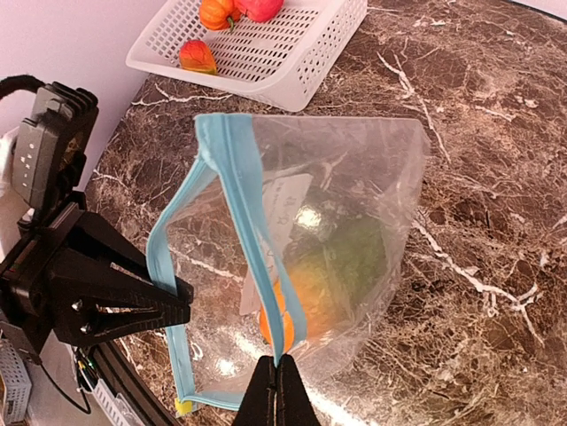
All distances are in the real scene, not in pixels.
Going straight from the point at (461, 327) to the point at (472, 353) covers 1 in.
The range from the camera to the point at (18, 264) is 4 in.
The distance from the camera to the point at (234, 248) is 14 in.
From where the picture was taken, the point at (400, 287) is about 10 in away.
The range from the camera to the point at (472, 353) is 8 in.
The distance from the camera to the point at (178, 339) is 7 in.
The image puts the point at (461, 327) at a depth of 9 in.
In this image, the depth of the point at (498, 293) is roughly 8 in.
